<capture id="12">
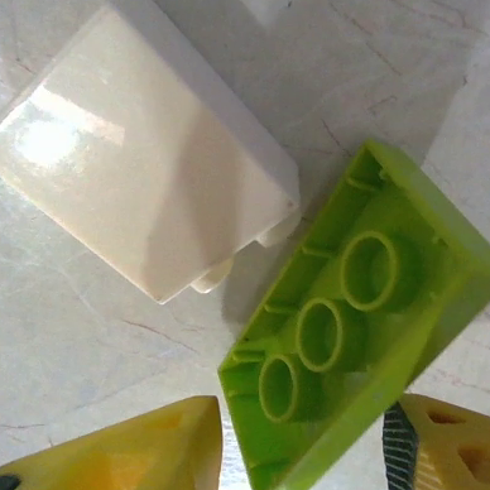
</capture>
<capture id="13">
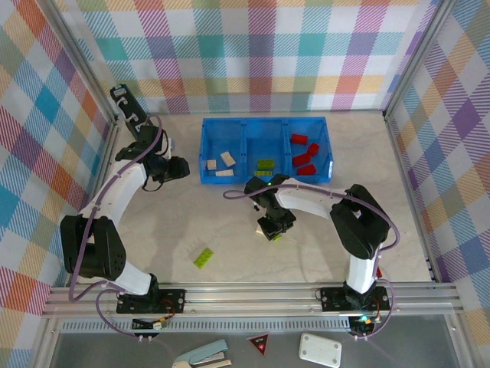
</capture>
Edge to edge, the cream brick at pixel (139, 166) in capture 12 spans 3.8 cm.
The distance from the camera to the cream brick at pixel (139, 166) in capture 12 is 7.3 cm.
